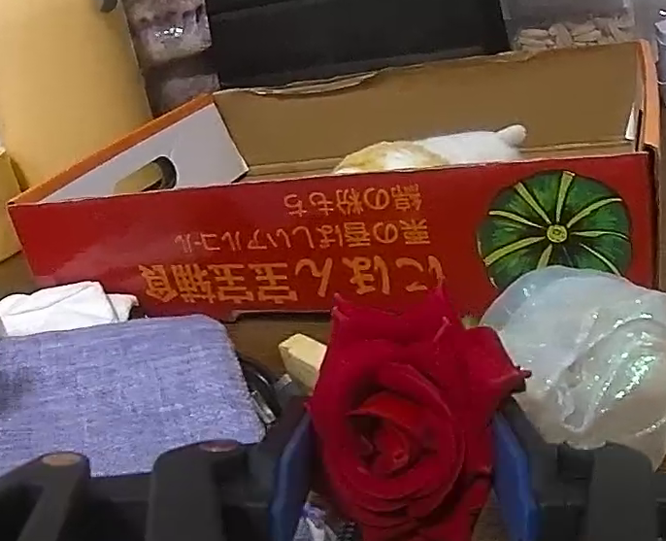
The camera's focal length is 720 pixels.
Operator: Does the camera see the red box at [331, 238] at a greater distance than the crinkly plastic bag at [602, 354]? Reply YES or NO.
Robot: YES
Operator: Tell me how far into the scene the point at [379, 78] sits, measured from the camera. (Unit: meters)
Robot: Around 0.487m.
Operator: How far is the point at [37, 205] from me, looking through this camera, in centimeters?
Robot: Estimated at 35.4cm.
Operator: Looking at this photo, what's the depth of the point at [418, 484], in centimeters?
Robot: The depth is 11.7cm.
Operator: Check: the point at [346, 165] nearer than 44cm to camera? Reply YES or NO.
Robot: YES
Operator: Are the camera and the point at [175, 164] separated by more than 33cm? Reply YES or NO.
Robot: YES
